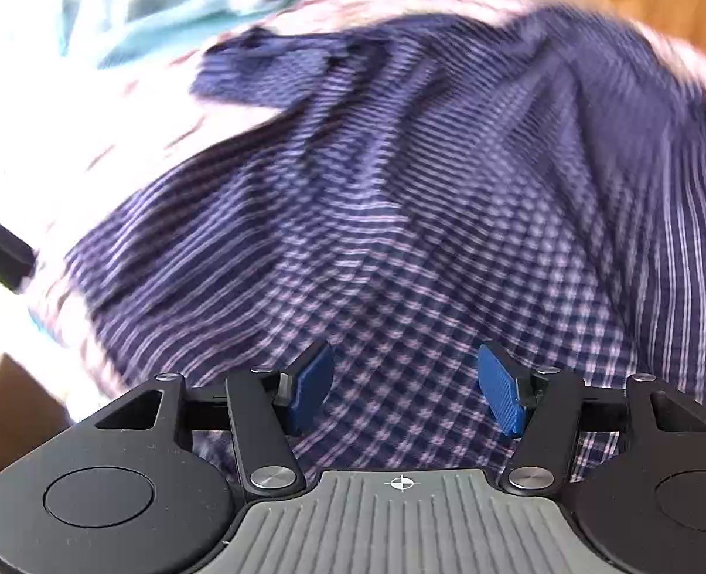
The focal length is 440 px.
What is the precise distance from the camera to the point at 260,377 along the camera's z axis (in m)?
0.094

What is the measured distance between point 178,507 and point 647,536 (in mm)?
65

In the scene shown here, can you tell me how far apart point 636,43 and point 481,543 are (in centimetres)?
76.2

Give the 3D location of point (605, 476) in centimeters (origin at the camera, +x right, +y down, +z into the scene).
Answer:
(3.8, 3.0, 5.5)

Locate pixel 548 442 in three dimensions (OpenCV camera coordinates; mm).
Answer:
(33, 27, 66)

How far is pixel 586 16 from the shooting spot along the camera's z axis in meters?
0.553

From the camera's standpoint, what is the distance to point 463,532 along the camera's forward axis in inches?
1.96

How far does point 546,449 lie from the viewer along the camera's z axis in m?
0.065

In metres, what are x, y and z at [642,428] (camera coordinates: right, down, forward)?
(0.051, 0.027, 0.064)

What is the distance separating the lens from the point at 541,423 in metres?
0.072

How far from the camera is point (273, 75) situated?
53.1 cm

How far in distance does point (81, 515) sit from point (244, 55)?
25.80 inches

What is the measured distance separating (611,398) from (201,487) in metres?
0.079

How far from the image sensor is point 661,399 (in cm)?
7.2

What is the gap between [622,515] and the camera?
4.7 cm

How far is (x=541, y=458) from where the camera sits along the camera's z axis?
0.062 meters

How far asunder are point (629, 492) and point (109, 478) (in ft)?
0.263
